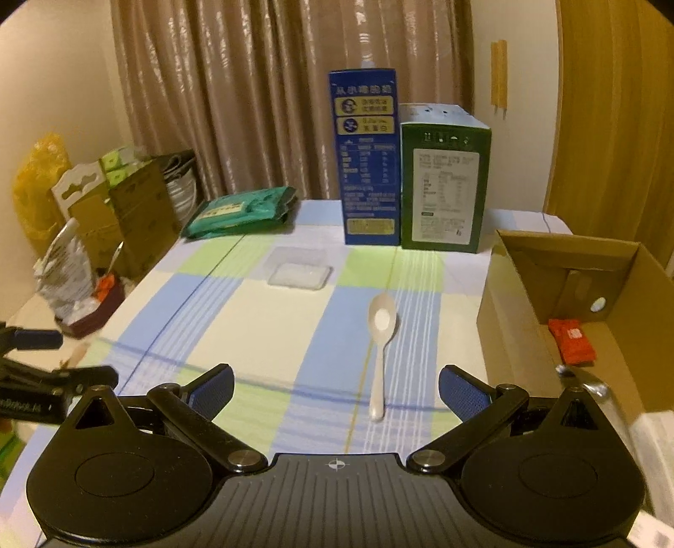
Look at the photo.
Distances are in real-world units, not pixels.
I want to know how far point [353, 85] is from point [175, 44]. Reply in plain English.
approx 142.5 cm
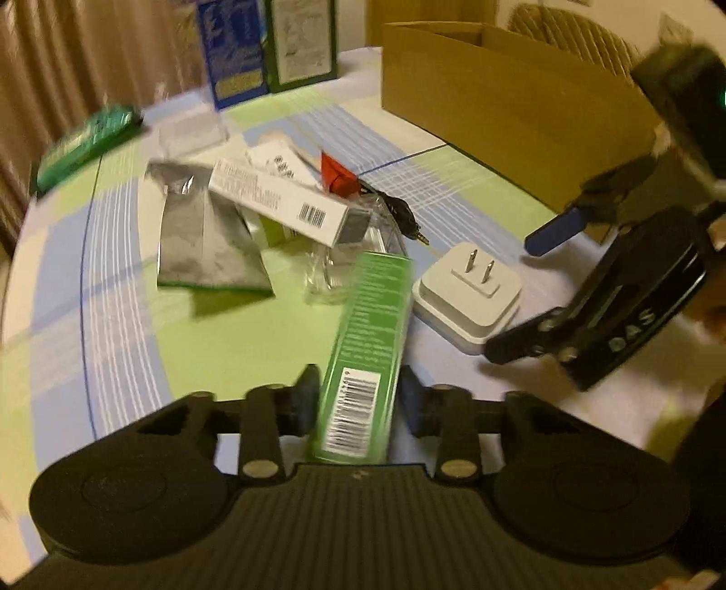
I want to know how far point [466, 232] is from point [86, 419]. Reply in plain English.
approx 33.2 cm
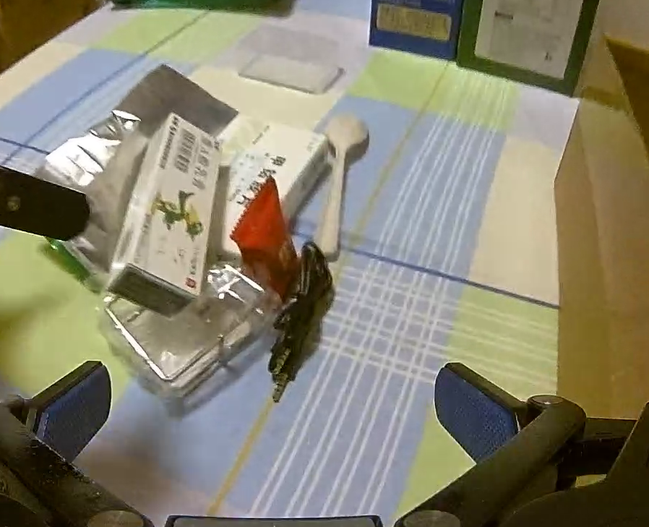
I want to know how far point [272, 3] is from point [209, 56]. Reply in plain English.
approx 14.3 cm
